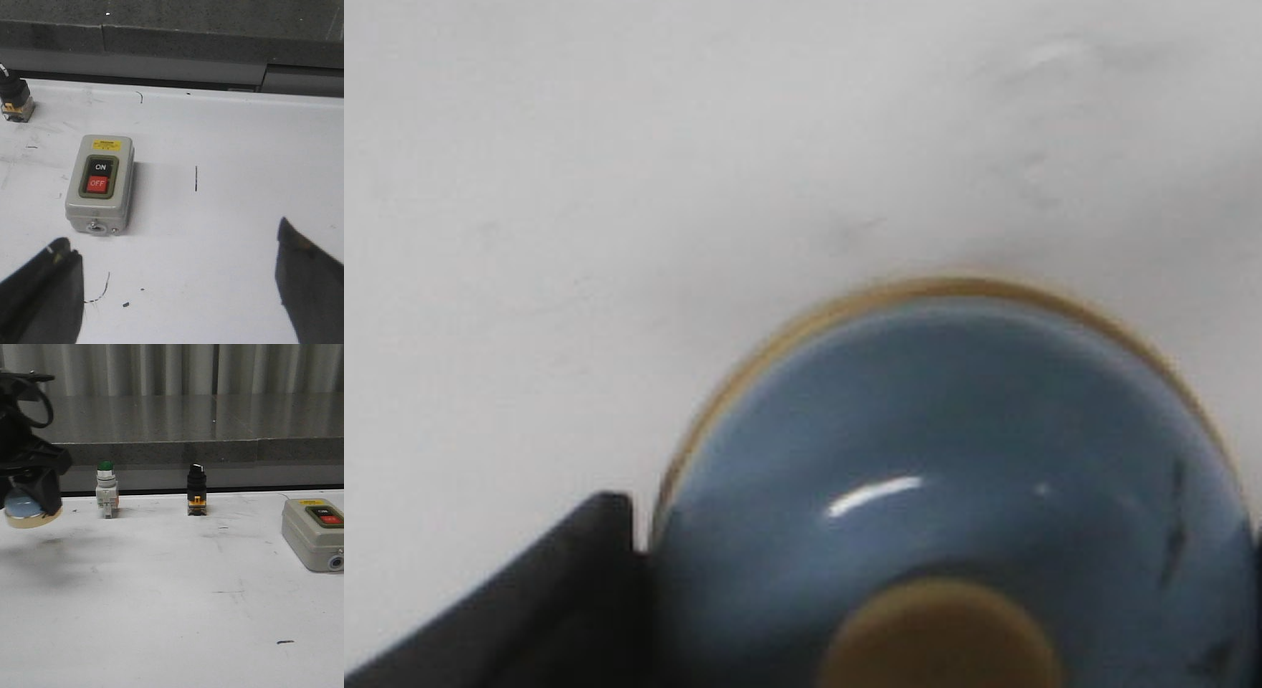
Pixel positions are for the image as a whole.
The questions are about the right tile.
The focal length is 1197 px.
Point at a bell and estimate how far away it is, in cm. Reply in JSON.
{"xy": [954, 630], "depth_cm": 9.4}
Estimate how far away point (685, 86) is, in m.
0.192
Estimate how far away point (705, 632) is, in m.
0.102
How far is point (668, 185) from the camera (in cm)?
19.2
